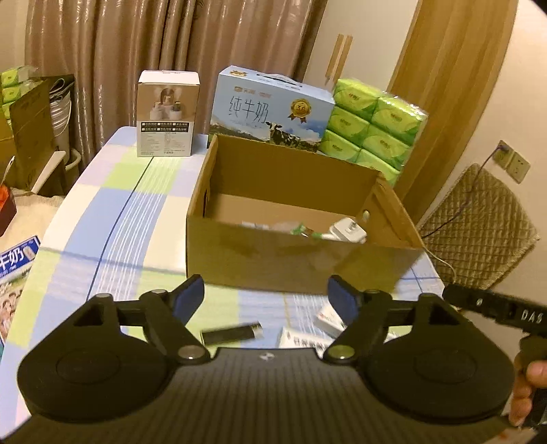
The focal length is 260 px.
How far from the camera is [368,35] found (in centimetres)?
67.8

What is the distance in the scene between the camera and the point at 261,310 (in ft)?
1.116

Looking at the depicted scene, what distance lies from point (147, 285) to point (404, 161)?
0.641 meters

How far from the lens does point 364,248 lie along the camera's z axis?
30.0cm

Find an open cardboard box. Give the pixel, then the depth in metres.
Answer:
(274, 263), 0.315 metres

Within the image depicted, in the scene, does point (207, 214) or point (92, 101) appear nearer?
point (207, 214)

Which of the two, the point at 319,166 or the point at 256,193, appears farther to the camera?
the point at 256,193

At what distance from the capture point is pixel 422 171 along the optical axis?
0.849 m

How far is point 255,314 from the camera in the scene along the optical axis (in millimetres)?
334

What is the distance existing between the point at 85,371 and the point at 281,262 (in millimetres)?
279

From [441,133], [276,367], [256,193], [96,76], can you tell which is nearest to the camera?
[276,367]

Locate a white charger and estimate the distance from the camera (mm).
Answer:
[347, 232], 459 mm

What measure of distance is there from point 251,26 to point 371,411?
1442 millimetres

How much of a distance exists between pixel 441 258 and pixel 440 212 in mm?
183

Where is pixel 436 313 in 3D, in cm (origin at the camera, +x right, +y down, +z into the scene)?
(6.4, 3.6, 7.6)

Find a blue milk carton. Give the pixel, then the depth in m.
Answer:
(270, 109), 0.537 m

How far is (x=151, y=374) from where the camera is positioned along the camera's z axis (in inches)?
1.88

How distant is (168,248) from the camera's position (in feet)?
1.232

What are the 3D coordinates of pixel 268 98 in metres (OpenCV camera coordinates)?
(0.004, -0.264, 0.520)

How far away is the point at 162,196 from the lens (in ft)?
1.489

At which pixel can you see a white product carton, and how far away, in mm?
[168, 114], 479 mm
